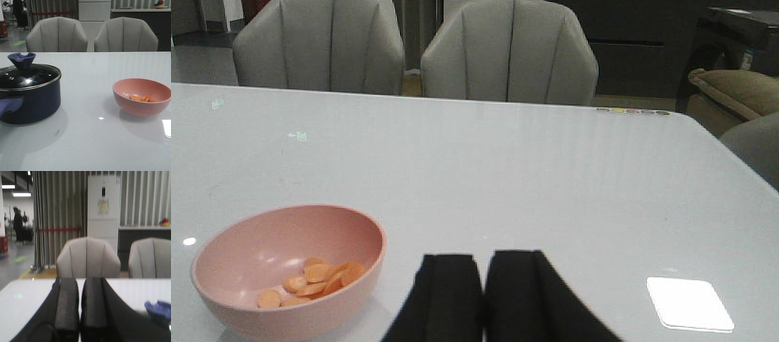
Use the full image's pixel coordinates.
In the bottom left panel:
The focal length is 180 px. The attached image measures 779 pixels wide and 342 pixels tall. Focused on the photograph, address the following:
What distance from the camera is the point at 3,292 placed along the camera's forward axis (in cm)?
70.7

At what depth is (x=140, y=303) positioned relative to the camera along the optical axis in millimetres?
673

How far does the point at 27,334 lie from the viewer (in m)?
0.068

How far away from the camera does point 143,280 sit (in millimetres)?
916

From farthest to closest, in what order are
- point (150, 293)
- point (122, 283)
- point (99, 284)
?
point (122, 283), point (150, 293), point (99, 284)

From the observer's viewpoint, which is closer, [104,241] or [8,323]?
[8,323]

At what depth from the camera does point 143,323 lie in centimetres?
7.7

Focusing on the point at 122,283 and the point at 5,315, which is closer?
the point at 5,315

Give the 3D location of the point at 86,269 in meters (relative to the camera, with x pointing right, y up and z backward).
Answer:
(0.010, -0.098, -1.400)

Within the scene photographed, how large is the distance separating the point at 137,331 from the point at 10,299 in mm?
658

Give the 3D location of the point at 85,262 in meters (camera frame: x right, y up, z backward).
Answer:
(0.001, -0.050, -1.398)

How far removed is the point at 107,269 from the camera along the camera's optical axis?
1.336 metres

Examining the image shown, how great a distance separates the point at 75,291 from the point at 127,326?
36 millimetres

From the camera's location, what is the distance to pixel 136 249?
4.454 feet

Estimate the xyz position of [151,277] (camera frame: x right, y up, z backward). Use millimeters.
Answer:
(497, -157, -1378)

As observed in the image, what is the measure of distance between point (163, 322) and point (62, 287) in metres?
0.297

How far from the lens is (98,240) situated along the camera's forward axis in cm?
141.0

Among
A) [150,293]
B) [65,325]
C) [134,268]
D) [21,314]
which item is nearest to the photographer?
[65,325]

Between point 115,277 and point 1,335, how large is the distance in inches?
36.77

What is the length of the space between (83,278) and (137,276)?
1.301 feet

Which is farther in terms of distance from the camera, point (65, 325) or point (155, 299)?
point (155, 299)

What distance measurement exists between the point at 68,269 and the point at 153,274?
64.5cm

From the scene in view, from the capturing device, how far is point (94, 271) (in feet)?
4.539
